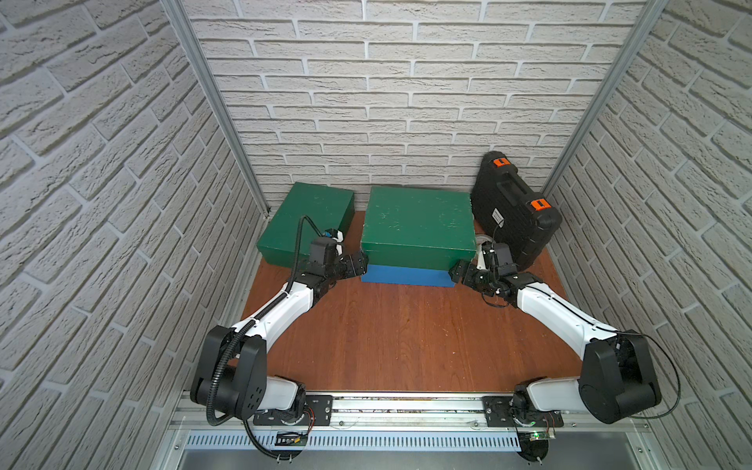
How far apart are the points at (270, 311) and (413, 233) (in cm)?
46.5
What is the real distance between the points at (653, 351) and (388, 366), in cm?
68.6
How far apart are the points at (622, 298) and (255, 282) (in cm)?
116.1
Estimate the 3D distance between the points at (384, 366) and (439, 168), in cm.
75.0
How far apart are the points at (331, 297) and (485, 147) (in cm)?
77.4
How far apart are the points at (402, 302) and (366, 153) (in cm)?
56.4
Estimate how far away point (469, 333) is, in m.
0.900
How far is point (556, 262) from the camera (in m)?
1.130
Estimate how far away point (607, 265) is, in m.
0.867
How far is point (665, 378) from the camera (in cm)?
68.9
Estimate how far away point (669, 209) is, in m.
0.675
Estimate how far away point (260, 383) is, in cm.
45.1
